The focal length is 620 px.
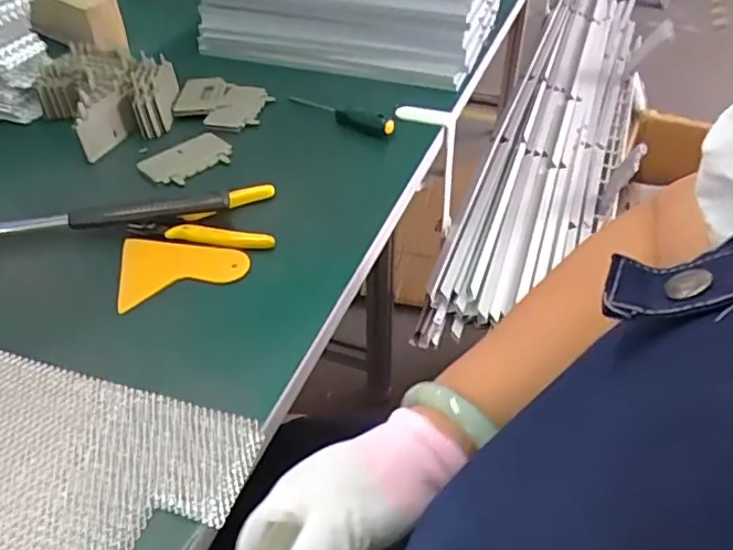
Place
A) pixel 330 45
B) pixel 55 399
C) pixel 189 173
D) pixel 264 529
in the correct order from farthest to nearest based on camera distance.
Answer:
1. pixel 330 45
2. pixel 189 173
3. pixel 55 399
4. pixel 264 529

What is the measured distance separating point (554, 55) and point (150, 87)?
0.69 meters

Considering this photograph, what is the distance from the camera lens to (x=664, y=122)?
41.31 inches

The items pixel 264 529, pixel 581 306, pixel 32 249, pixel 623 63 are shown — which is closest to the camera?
pixel 264 529

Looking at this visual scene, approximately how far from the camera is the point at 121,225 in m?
0.52

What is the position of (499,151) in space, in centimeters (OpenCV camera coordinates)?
(17.8, -16.5, 83.9)

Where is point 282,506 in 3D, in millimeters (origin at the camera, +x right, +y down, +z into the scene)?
(-44, 122, 325)

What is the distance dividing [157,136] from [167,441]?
14.41 inches

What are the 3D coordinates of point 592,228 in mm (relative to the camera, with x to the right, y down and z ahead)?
(285, -59, 793)

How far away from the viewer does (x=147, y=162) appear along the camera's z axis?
59.1 cm

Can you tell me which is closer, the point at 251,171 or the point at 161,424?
the point at 161,424

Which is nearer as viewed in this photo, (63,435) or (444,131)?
(63,435)

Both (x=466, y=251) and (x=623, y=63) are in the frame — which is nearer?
(x=466, y=251)

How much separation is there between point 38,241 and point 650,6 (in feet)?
8.59

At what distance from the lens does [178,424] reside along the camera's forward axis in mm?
378

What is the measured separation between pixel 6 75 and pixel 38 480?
47.0cm

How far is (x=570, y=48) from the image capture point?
42.27 inches

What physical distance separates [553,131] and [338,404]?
627mm

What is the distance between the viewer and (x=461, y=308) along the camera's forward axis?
0.67 metres

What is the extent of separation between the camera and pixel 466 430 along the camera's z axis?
32.8 cm

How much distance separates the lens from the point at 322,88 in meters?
0.69

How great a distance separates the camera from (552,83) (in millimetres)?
992
